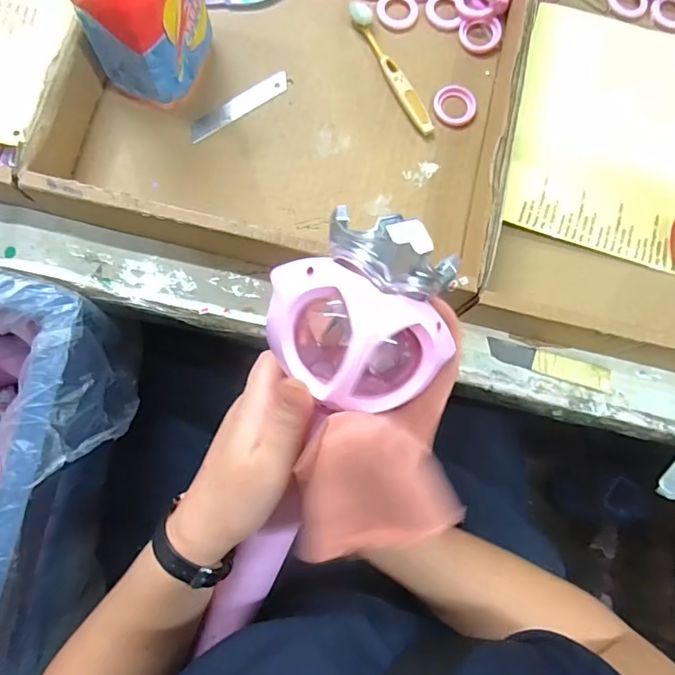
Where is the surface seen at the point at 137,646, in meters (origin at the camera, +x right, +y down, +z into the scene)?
(-0.114, 0.176, 0.271)

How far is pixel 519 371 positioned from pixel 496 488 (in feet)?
0.435

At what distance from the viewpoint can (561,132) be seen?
43.1 cm

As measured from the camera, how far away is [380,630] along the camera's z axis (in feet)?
0.929

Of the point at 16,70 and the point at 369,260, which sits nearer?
the point at 369,260

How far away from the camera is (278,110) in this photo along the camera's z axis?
1.419 feet

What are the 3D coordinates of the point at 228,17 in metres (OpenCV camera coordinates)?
(-0.096, -0.280, 0.438)

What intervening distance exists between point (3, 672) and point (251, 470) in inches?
11.00

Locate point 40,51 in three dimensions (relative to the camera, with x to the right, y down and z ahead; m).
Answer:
(-0.244, -0.235, 0.405)

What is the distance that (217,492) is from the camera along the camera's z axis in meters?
0.257

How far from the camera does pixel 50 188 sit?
1.147 ft

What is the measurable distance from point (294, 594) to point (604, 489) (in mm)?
761

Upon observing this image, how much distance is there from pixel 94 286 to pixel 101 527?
0.275m

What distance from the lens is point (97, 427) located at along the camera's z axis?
39.8 centimetres

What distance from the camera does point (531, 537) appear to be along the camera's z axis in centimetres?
44.7

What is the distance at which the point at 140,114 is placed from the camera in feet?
1.394

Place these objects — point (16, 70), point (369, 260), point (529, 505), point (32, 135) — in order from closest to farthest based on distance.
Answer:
point (369, 260) < point (32, 135) < point (16, 70) < point (529, 505)

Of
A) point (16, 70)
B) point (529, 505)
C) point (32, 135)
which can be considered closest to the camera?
point (32, 135)

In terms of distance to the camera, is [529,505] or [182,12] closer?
[182,12]

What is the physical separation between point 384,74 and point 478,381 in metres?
0.281

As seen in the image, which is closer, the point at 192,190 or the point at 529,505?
the point at 192,190

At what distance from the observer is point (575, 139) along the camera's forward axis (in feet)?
1.418

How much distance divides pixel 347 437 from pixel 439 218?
25.8 cm
